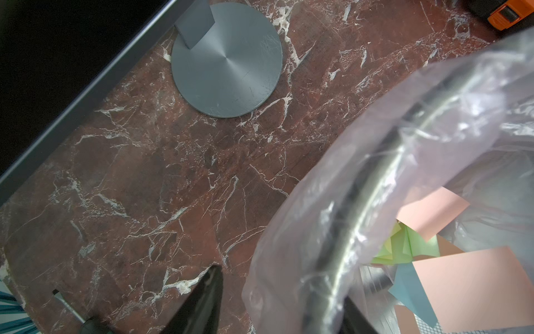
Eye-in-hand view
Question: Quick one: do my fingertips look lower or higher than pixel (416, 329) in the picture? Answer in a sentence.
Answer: The fingertips are higher in the picture.

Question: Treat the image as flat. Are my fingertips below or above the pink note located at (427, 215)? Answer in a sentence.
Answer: The fingertips appear below the pink note located at (427, 215) in the image.

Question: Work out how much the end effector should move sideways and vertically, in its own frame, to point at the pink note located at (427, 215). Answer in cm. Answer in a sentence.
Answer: Move 16.5 cm right and 4.1 cm down.

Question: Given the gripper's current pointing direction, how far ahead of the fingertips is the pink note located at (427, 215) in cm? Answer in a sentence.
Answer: I'd say 8.7 cm.

